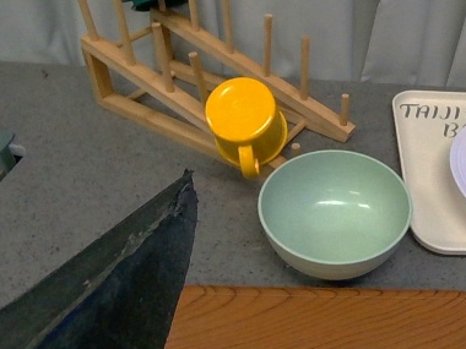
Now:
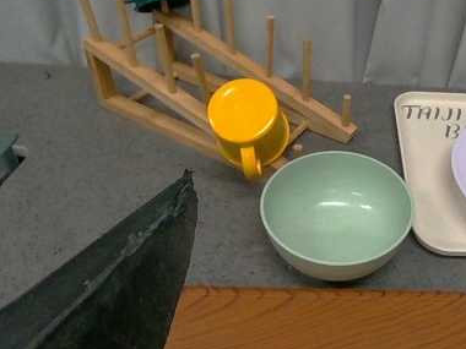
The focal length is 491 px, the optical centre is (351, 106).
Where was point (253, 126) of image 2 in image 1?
[250, 125]
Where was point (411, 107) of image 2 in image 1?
[409, 105]
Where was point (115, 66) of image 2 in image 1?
[113, 65]
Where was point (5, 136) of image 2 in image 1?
[2, 135]
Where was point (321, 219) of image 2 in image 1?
[319, 218]
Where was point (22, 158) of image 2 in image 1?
[19, 157]
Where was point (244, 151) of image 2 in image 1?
[242, 150]
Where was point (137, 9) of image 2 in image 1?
[135, 7]
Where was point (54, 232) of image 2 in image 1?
[51, 231]
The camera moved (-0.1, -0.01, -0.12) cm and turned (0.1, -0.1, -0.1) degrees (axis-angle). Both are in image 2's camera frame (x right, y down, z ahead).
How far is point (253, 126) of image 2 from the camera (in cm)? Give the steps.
In image 1: (250, 125)
Lens distortion: small
Without the rotation = (250, 125) rotated by (-0.1, 0.1, 0.1) degrees = (251, 126)
Parallax in x = 251 - 253 = -2 px, too small to triangulate
Estimated depth ≈ 46.3 cm
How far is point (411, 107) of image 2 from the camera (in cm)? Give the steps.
In image 1: (409, 105)
Lens distortion: small
Without the rotation = (409, 105) rotated by (-0.1, 0.1, 0.1) degrees = (410, 106)
Parallax in x = 410 - 411 = -1 px, too small to triangulate
Estimated depth ≈ 68.4 cm
